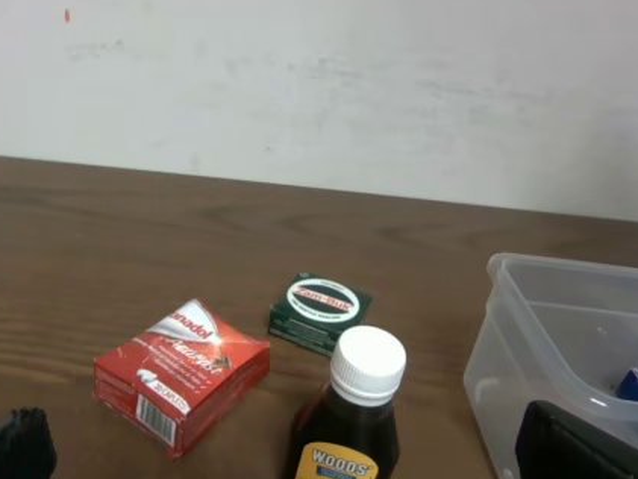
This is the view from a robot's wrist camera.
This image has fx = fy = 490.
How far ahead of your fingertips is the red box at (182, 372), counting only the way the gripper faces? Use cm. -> 15.5 cm
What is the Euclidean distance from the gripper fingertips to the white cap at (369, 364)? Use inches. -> 4.5 in
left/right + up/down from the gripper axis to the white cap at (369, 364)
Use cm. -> Right 3.9 cm; down 5.6 cm
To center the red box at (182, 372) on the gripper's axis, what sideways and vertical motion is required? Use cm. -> Left 5.3 cm; down 11.4 cm
